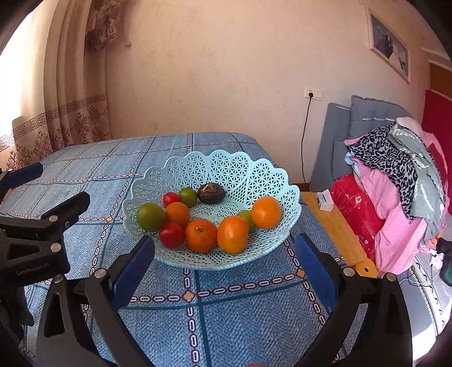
The estimated width of the dark brown fruit is 0.041 m.
